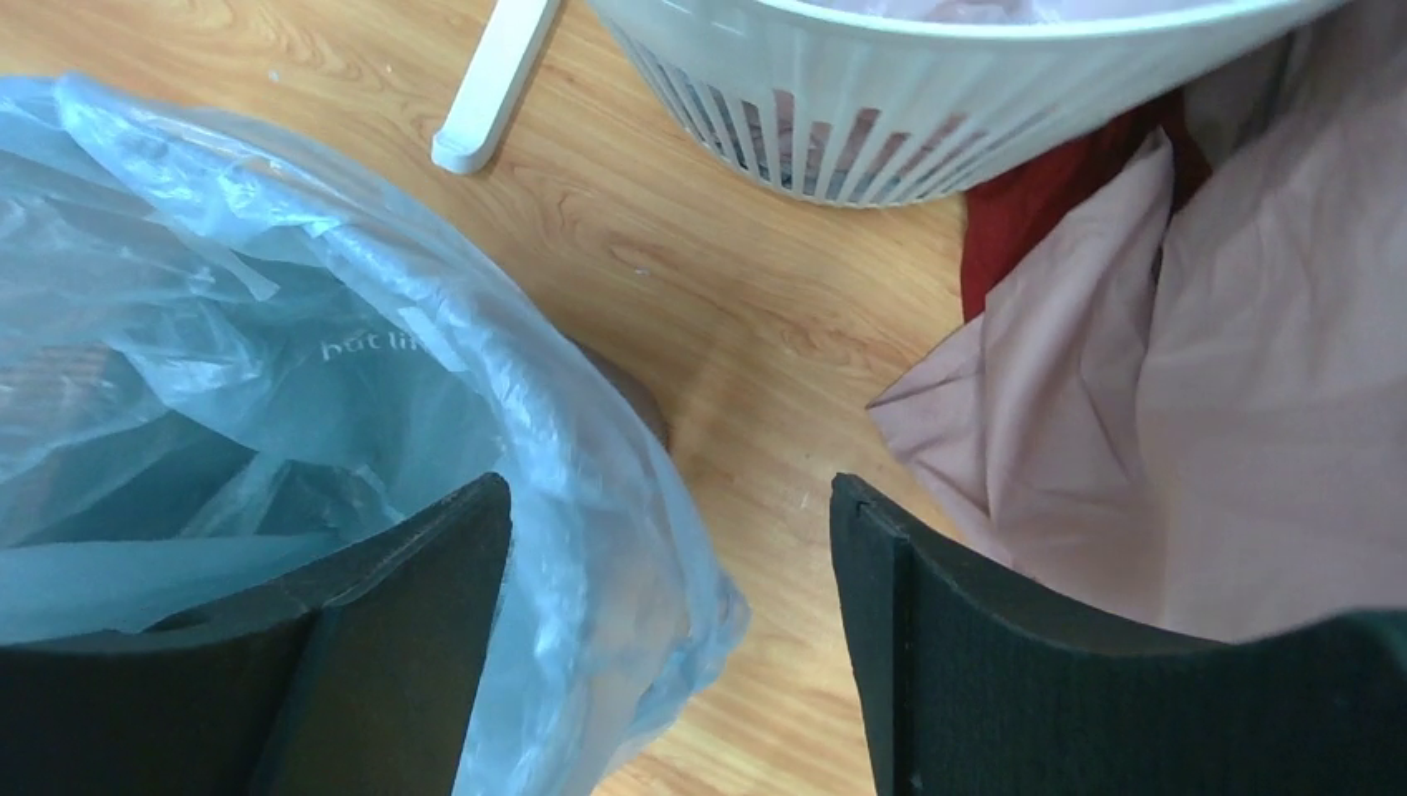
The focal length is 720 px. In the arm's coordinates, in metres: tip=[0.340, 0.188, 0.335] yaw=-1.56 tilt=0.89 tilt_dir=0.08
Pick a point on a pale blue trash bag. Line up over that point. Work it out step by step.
Pale blue trash bag: at (281, 364)
Going straight down, the gripper lands at: (733, 433)
Offset right in the image ≈ -0.192 m
Offset up in the image ≈ 0.036 m
Image right, in the arm's axes = (cos(yaw), sin(yaw)) = (cos(-1.56), sin(-1.56)) = (0.011, -1.000)
Image up, in the arm's axes = (-sin(yaw), cos(yaw)) = (1.000, 0.011)
Move = offset right * image right + offset up * image up = -0.192 * (0.011, -1.000) + 0.036 * (1.000, 0.011) = (0.034, 0.192) m
New position = tip + move = (0.340, 0.188) + (0.034, 0.192) = (0.374, 0.380) m
Length of the move = sqrt(0.034^2 + 0.192^2) = 0.195 m
Lined up already (within 0.02 m)? 0.195 >= 0.02, so no
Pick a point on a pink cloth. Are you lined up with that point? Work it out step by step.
Pink cloth: at (1145, 430)
Going straight down, the gripper lands at: (733, 433)
Offset right in the image ≈ 0.180 m
Offset up in the image ≈ 0.007 m
Image right, in the arm's axes = (cos(yaw), sin(yaw)) = (cos(-1.56), sin(-1.56)) = (0.011, -1.000)
Image up, in the arm's axes = (-sin(yaw), cos(yaw)) = (1.000, 0.011)
Move = offset right * image right + offset up * image up = 0.180 * (0.011, -1.000) + 0.007 * (1.000, 0.011) = (0.009, -0.180) m
New position = tip + move = (0.340, 0.188) + (0.009, -0.180) = (0.349, 0.008) m
Length of the move = sqrt(0.009^2 + (-0.180)^2) = 0.180 m
Lined up (within 0.02 m)? 0.180 >= 0.02, so no
